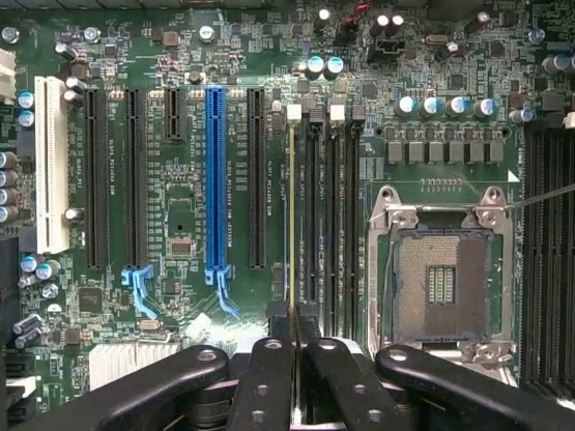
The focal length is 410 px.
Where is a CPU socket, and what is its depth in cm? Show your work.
Pixel: (438, 281)
Edge pixels: (367, 269), (512, 270)
Apparent size = √((512 - 367)² + (270 - 269)²) = 145 px
Real size ≈ 7.7 cm
Distance = focal length · real size / apparent size = 410 · 7.7 / 145 = 21.8 cm
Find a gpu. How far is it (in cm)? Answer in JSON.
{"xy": [291, 214], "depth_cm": 20.7}
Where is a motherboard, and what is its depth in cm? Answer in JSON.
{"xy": [192, 193], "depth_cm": 21.2}
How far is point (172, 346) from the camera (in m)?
0.210
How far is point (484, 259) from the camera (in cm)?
21.2
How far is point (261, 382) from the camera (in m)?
0.089
